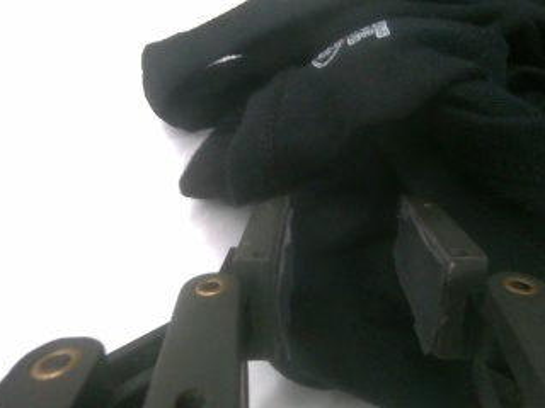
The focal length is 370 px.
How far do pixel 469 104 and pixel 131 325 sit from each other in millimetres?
119

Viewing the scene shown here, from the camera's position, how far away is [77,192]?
0.156 metres

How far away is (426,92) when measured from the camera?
8.8cm

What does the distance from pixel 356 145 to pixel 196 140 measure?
0.308ft

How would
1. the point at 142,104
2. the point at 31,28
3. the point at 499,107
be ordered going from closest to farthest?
1. the point at 499,107
2. the point at 142,104
3. the point at 31,28

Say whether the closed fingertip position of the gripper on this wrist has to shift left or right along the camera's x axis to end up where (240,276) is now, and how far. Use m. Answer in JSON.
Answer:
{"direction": "left", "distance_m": 0.028}

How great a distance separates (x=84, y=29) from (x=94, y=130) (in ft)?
0.244

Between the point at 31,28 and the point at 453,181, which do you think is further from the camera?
the point at 31,28

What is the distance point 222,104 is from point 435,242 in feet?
0.341

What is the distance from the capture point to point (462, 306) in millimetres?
70

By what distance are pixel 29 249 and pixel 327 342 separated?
11.6 centimetres

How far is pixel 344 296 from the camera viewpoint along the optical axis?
0.099 meters

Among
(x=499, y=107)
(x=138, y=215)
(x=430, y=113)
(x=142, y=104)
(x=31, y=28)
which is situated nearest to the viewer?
(x=499, y=107)

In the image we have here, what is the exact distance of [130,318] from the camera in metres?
0.128

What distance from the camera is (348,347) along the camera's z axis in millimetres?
96

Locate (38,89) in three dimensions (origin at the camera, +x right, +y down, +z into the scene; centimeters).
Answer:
(-11.2, -5.6, 18.8)

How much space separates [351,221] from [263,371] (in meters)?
0.050

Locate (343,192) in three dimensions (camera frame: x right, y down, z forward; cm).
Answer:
(2.0, -0.3, 10.0)

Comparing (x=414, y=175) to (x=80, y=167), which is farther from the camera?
(x=80, y=167)

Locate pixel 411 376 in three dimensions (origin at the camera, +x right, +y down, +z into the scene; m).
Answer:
(0.036, 0.045, 0.093)

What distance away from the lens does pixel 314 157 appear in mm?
92

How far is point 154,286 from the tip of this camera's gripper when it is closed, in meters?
0.070

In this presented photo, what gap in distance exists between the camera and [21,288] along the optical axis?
0.136 meters

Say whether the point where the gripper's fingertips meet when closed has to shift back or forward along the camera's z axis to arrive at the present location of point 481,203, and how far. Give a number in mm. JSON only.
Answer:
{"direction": "back", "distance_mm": 25}

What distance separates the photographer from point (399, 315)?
0.096m

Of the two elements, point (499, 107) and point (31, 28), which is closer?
point (499, 107)

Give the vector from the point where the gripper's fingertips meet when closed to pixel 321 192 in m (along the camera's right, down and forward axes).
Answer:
(-0.008, -0.009, -0.008)
